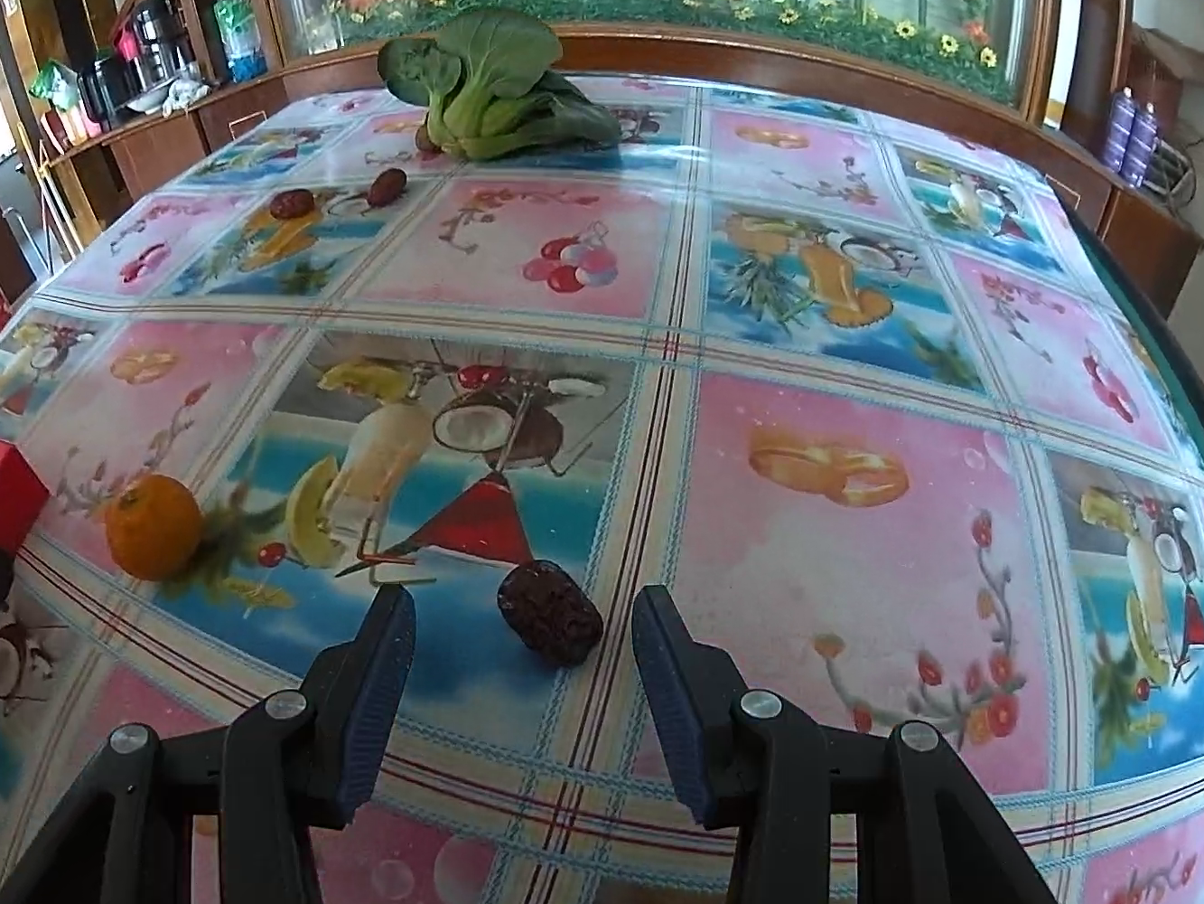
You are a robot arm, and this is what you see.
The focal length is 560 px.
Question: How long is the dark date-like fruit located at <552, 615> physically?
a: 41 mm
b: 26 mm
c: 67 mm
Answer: b

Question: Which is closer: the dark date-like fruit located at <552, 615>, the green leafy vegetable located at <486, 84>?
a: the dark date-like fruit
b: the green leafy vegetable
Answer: a

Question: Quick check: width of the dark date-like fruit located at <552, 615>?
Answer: 17 mm

